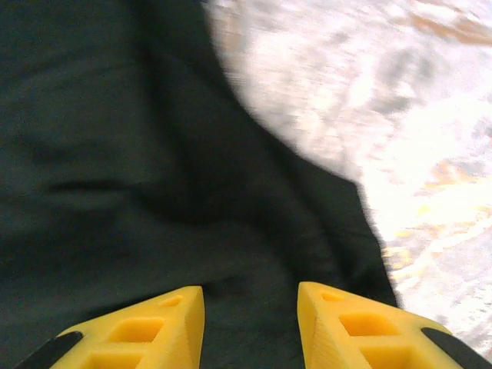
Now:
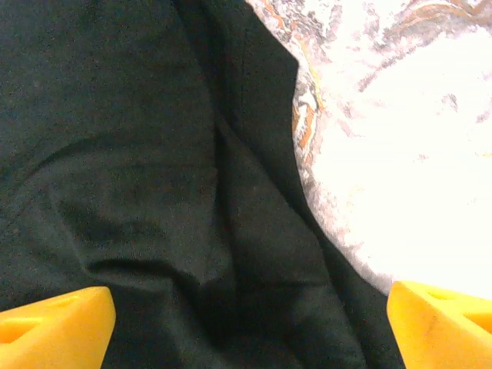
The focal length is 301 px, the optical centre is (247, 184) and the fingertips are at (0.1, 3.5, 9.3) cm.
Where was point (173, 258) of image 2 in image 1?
[126, 173]
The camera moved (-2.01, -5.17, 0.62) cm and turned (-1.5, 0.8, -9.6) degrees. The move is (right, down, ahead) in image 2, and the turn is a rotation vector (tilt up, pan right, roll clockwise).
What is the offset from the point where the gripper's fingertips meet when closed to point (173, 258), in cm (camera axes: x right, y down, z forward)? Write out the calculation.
In image 1: (126, 173)
Lens distortion: small
Corrected for the turn = (126, 173) rotated by (1.5, -0.8, 9.6) degrees = (125, 145)
Shift in y = 145 − 258 = -113 px
Pixels from centre = 145 − 184 = -39 px
Depth = (focal length × move down − pixels from centre × move ahead) / shift = (301 × (-5.17) − (-39) × 0.62) / (-113) = (-1556.17 − (-24.18)) / (-113) = -1531.99 / (-113) = 13.6 cm
Right of the camera = (x − centre x) × depth / focal length = (173 − 247) × 13.6 / 301 = -3.3 cm
Down from the camera = (y − centre y) × depth / focal length = (258 − 184) × 13.6 / 301 = 3.3 cm
From the fingertips = (right, down, depth) − fingertips = (-3.3, 3.3, 13.6) − (0.1, 3.5, 9.3) = (-3.4, -0.2, 4.3) cm
Between the fingers? no
